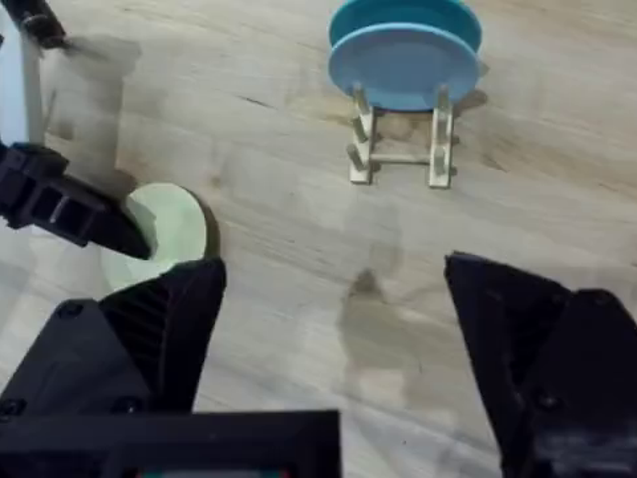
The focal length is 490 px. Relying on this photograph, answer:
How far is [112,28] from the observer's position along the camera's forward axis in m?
0.501

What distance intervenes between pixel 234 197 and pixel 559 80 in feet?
0.993

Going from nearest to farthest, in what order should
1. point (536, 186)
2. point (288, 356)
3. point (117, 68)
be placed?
point (536, 186) → point (288, 356) → point (117, 68)

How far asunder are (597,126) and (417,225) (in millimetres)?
168

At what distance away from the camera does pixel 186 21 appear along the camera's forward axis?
19.01 inches

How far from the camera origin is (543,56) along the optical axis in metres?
0.407

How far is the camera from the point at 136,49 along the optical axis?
492 mm

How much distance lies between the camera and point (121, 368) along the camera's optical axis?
11.9cm

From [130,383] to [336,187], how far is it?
336 millimetres

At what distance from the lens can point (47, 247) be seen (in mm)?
494

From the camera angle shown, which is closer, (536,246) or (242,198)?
(536,246)

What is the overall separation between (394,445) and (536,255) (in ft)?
0.645

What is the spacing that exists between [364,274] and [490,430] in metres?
0.162

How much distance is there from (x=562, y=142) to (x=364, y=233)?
18.1 centimetres

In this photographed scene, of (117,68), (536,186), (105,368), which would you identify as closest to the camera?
(105,368)

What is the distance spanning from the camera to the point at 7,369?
492 millimetres

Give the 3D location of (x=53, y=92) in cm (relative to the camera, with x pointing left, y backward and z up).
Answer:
(27.4, -50.9, 15.3)

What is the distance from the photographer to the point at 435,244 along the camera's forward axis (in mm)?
412

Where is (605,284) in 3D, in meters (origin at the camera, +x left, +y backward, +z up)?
(-0.230, -0.383, -0.037)

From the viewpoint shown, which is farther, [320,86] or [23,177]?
[320,86]

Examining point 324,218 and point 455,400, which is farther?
point 324,218

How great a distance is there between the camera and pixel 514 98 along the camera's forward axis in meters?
0.409

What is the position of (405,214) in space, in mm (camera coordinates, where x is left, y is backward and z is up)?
(-76, -420, 22)
